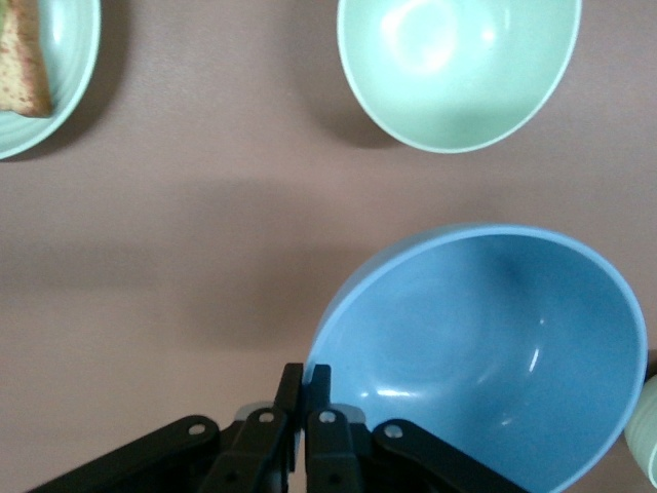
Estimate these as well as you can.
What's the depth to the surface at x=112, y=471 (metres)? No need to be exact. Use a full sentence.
The range from the camera to the surface at x=112, y=471 is 0.09 metres.
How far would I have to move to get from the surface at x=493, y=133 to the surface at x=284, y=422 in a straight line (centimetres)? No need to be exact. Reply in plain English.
Straight-line distance, the surface at x=493, y=133 to the surface at x=284, y=422: 21 centimetres.
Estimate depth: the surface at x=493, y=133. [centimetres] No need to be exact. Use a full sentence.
The distance between the lens and the surface at x=493, y=133 is 24 centimetres.
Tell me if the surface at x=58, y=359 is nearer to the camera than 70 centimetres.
Yes
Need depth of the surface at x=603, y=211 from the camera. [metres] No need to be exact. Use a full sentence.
Looking through the camera, the surface at x=603, y=211 is about 0.32 metres away.
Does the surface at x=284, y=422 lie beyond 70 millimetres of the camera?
Yes
